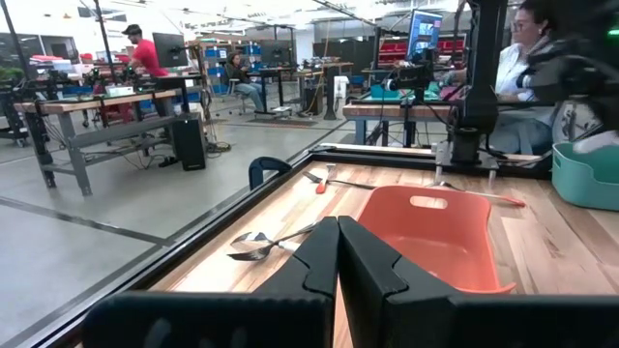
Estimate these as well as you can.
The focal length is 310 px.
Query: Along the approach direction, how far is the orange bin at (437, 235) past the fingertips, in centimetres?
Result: 27.8
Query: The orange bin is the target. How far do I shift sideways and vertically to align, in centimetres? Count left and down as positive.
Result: -16.1, 16.6
